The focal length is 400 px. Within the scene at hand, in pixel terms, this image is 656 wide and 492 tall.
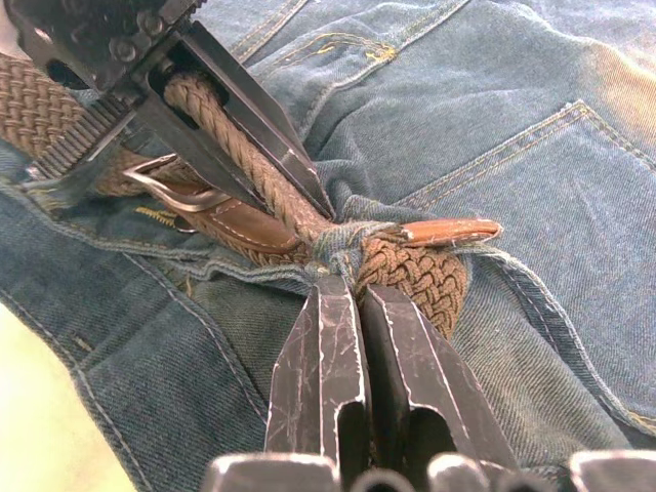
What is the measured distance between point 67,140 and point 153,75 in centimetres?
3.6

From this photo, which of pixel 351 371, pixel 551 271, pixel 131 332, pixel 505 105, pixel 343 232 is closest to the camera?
pixel 351 371

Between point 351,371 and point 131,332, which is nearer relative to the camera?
point 351,371

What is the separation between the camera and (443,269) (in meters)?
0.117

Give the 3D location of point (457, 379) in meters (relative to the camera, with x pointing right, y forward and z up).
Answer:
(0.021, 0.065, -0.022)

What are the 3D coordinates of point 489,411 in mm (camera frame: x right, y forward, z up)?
(25, 61, -26)

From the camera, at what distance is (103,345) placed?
13.4 centimetres

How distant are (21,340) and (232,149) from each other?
95mm

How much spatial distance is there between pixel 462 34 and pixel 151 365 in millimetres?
241

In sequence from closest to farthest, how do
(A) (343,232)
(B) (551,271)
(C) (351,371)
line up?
1. (C) (351,371)
2. (A) (343,232)
3. (B) (551,271)

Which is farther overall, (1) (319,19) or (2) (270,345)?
(1) (319,19)

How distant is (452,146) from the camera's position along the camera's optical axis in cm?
20.0

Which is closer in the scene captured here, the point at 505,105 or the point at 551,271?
the point at 551,271

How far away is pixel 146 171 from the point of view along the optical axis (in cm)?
15.2

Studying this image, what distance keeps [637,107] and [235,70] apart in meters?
0.222

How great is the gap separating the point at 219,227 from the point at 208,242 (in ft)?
0.050

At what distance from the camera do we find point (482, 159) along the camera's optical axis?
19.7cm

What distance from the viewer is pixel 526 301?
0.157m

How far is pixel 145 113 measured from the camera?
12.4cm

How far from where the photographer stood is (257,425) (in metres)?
0.127

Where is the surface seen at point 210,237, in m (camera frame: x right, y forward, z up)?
(-0.045, 0.152, 0.003)

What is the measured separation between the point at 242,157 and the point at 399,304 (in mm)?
72

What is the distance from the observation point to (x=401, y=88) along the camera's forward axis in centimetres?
21.5
